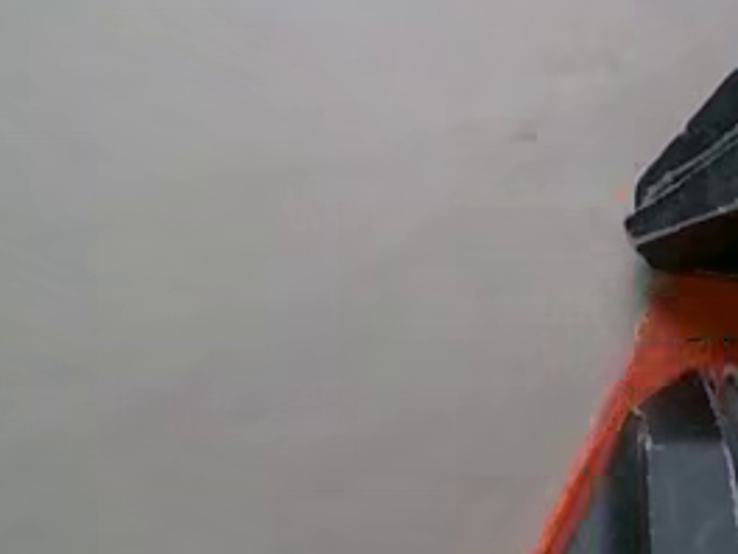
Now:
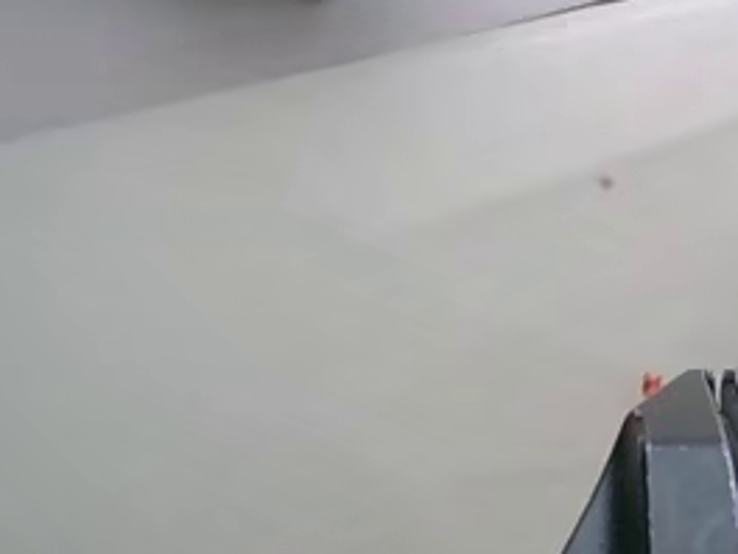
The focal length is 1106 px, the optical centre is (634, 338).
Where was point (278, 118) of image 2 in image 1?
out of view
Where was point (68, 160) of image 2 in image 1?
out of view
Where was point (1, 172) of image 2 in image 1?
out of view
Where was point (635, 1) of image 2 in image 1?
out of view
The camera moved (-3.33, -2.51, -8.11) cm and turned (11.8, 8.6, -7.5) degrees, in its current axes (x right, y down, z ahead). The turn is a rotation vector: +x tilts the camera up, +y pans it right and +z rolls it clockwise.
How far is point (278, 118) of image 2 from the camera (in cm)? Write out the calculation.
Match in image 1: out of view, so can't triangulate
Estimated depth ≈ 24.7 cm
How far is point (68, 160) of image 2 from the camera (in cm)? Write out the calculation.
Match in image 1: out of view, so can't triangulate
Estimated depth ≈ 22.2 cm
